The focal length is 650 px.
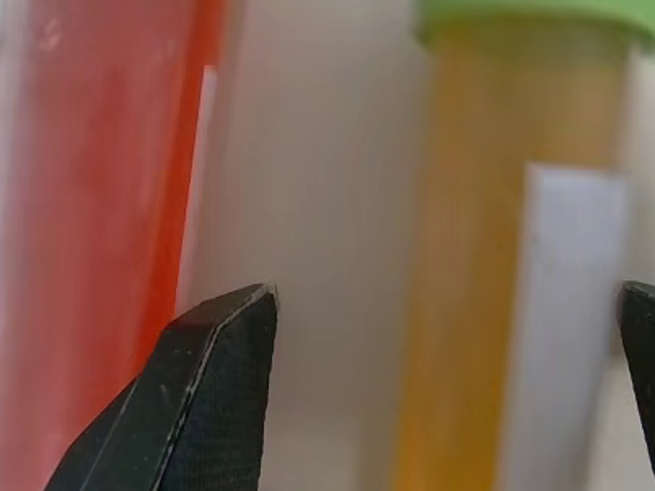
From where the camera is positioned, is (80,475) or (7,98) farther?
(7,98)

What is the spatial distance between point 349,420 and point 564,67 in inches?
2.37

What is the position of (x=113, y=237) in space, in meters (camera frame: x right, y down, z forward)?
(-0.028, -0.001, 0.086)

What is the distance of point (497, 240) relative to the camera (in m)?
0.08

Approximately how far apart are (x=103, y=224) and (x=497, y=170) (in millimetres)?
51

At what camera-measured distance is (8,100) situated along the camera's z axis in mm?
87

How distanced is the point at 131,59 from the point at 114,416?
44 mm

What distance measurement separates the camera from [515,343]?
0.08m

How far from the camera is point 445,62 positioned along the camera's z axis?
0.09 metres

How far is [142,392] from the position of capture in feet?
0.23

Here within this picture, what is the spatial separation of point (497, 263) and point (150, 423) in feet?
0.15

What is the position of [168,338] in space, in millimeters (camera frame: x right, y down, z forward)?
(-19, 11, 78)

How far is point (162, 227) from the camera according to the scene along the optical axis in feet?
0.29

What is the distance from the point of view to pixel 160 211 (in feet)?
0.29

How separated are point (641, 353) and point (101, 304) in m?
0.07

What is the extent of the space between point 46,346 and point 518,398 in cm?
6.2

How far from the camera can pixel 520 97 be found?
0.262 ft

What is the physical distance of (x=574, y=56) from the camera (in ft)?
0.26

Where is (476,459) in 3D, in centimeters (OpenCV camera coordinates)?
(2.0, 2.9, 8.5)

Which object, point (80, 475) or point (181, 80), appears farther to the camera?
point (181, 80)
